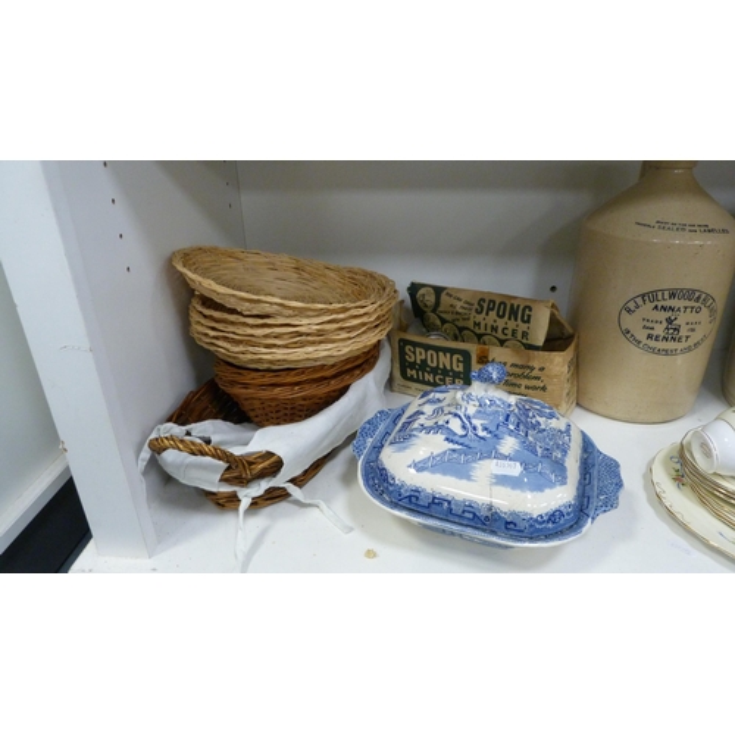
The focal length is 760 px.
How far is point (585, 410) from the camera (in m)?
1.014
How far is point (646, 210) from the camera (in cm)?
86.3
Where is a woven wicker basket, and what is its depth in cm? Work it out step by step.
Position in the image: (281, 281)
Edges: (175, 266), (396, 299)
Apparent span = sqrt((396 - 175)^2 + (299 - 266)^2) = 223 px
Actual span ≈ 28.0 cm
Depth = focal length * actual span / apparent span = 760 * 28.0 / 223 = 95.4 cm
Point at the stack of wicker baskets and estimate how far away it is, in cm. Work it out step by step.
Position in the image: (281, 334)
Edges: (202, 346), (393, 310)
Apparent span = sqrt((393 - 202)^2 + (346 - 310)^2) = 194 px
Actual span ≈ 21.6 cm
Depth = focal length * actual span / apparent span = 760 * 21.6 / 194 = 84.6 cm
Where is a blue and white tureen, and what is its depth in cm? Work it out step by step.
Position in the image: (485, 466)
Edges: (353, 443), (618, 490)
Apparent span = sqrt((618 - 353)^2 + (490 - 443)^2) = 269 px
Actual span ≈ 26.7 cm
Depth = focal length * actual span / apparent span = 760 * 26.7 / 269 = 75.4 cm
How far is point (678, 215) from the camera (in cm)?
85.0
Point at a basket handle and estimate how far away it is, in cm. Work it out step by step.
Position in the image: (218, 454)
Edges: (149, 441), (280, 468)
Apparent span = sqrt((280 - 149)^2 + (468 - 441)^2) = 134 px
Actual span ≈ 13.4 cm
Depth = focal length * actual span / apparent span = 760 * 13.4 / 134 = 76.0 cm
